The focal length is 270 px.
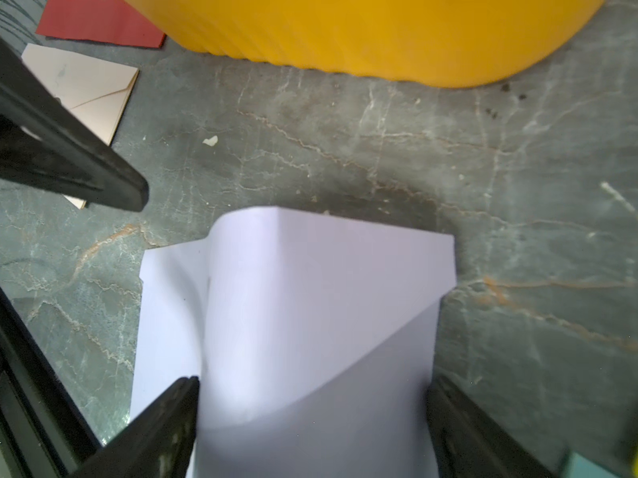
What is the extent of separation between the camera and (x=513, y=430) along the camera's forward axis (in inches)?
3.49

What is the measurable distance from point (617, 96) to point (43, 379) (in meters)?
0.355

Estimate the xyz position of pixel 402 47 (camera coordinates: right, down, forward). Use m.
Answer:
(0.029, -0.062, 0.093)

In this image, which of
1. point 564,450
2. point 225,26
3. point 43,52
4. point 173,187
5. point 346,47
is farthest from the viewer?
point 43,52

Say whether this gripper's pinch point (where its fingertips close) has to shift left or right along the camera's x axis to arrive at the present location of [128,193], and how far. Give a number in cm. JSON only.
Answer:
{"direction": "left", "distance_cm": 7.1}

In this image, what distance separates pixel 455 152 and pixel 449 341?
67mm

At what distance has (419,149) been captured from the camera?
112 millimetres

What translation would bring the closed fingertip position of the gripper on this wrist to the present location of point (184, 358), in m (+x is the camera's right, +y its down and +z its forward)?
(-0.071, 0.010, 0.047)

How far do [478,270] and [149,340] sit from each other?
17.4 cm

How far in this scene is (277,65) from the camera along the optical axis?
0.483 ft

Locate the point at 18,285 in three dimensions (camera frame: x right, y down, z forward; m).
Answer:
(-0.266, 0.039, 0.231)

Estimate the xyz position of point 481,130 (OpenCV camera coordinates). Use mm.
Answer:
(62, -39, 104)

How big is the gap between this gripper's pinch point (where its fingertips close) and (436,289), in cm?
5.4

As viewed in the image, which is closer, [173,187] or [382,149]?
[382,149]

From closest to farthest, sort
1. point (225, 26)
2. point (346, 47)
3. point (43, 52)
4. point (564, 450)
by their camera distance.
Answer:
1. point (564, 450)
2. point (346, 47)
3. point (225, 26)
4. point (43, 52)

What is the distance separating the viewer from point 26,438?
0.193 m

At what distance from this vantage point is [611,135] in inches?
3.49

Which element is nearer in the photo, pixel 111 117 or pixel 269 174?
pixel 269 174

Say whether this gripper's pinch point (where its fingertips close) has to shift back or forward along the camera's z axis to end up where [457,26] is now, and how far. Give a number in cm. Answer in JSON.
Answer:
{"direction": "back", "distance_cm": 1.9}

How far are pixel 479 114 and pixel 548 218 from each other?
1.71 inches

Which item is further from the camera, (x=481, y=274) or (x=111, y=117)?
(x=111, y=117)

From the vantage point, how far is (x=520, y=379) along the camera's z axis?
9.0 cm

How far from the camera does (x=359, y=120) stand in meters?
0.124

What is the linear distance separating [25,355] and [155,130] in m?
0.203

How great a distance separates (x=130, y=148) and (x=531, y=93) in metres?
0.234

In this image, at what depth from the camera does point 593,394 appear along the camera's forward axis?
0.083 meters

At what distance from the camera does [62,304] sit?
20.0cm
